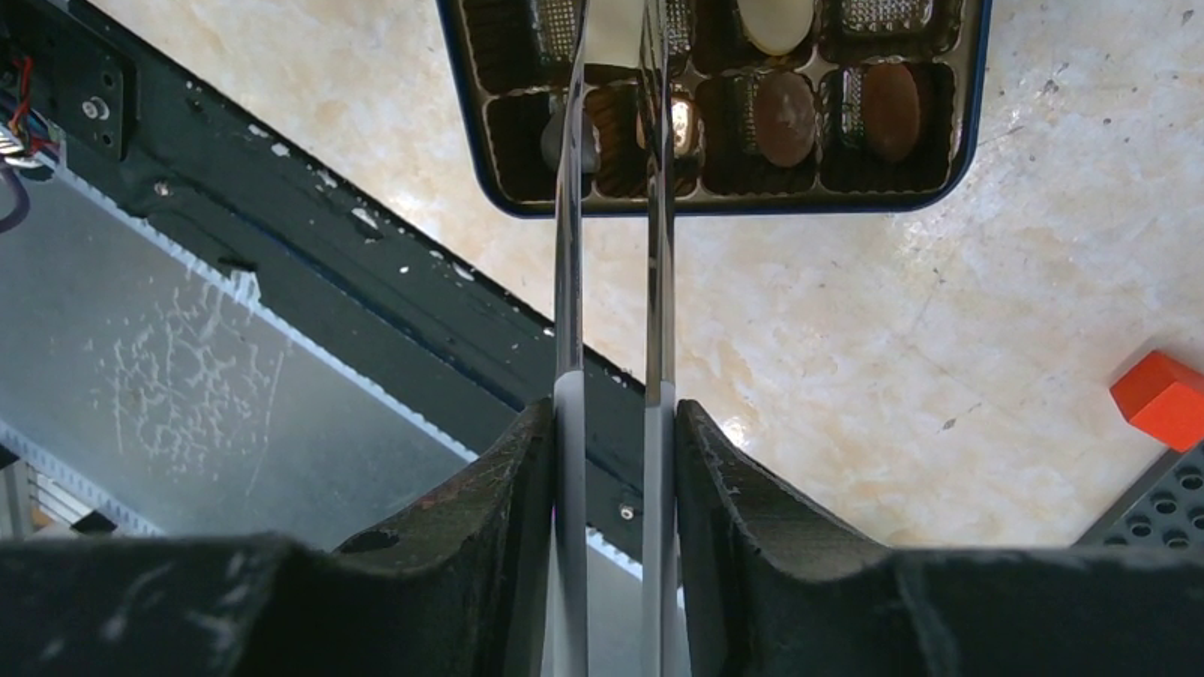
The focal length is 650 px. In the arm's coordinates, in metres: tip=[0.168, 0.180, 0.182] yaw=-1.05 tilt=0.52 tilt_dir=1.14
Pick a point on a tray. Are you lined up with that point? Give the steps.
Tray: at (904, 5)
Where the gripper would land: (744, 208)
Gap right in the picture ≈ 0.053 m
Gap up in the picture ≈ 0.085 m
Picture right, in the arm's axes = (cos(yaw), sin(yaw)) = (cos(-1.05), sin(-1.05)) = (0.498, -0.867)
Picture up, in the arm's axes = (-sin(yaw), cos(yaw)) = (0.867, 0.498)
Move = gap right · picture right + gap up · picture up = 0.053 · (0.498, -0.867) + 0.085 · (0.867, 0.498) = (0.100, -0.004) m
Goal = tip + move = (0.168, 0.180) + (0.100, -0.004) = (0.268, 0.176) m
Length of the move = √(0.100² + (-0.004)²) = 0.100 m
Lined up (within 0.02 m)? 0.100 ≥ 0.02, so no
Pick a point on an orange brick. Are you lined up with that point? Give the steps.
Orange brick: at (1173, 406)
Where the gripper would land: (744, 208)
Gap right in the picture ≈ 0.177 m
Gap up in the picture ≈ -0.054 m
Picture right, in the arm's axes = (cos(yaw), sin(yaw)) = (cos(-1.05), sin(-1.05)) = (0.498, -0.867)
Picture up, in the arm's axes = (-sin(yaw), cos(yaw)) = (0.867, 0.498)
Move = gap right · picture right + gap up · picture up = 0.177 · (0.498, -0.867) + (-0.054) · (0.867, 0.498) = (0.041, -0.180) m
Goal = tip + move = (0.168, 0.180) + (0.041, -0.180) = (0.209, 0.000) m
Length of the move = √(0.041² + (-0.180)²) = 0.185 m
Lined up (within 0.02 m)? 0.185 ≥ 0.02, so no
